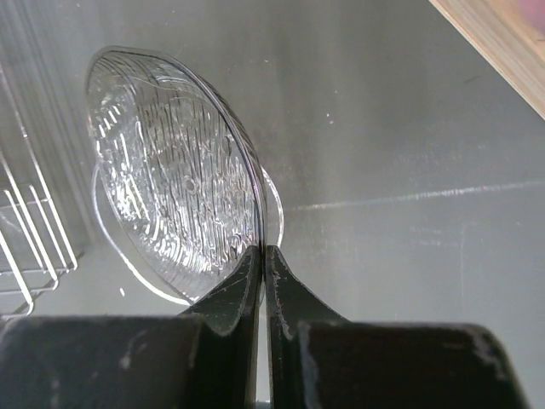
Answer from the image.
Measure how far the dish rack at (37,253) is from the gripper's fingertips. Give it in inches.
About 11.4 in
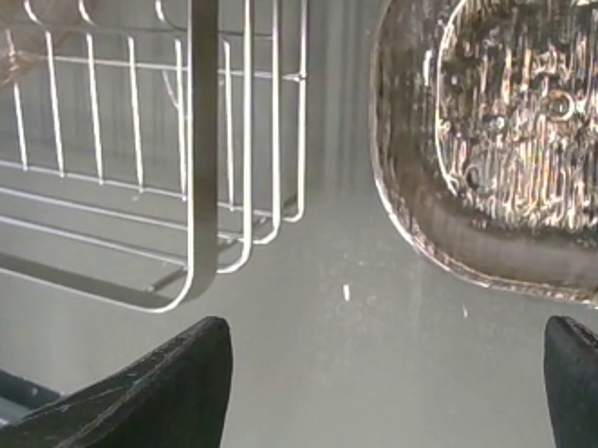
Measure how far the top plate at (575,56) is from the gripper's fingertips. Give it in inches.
About 6.4 in
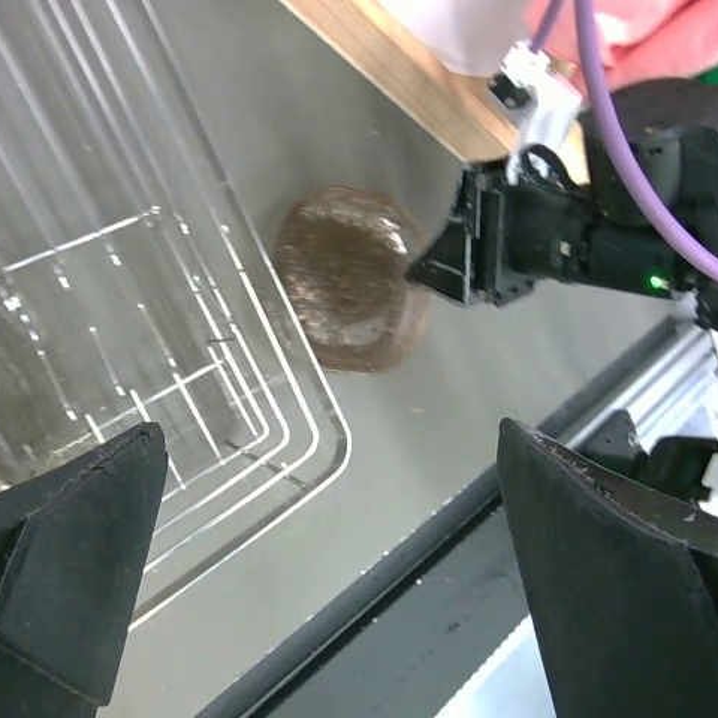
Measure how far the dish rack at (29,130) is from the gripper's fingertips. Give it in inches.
About 13.2 in
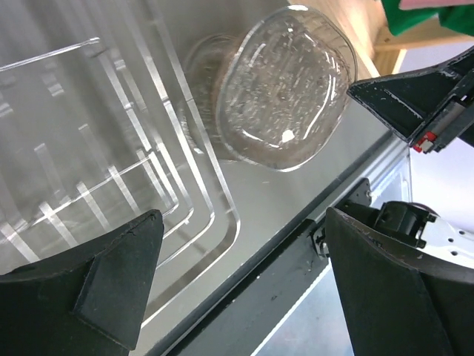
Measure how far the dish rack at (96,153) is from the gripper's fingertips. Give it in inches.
About 7.6 in
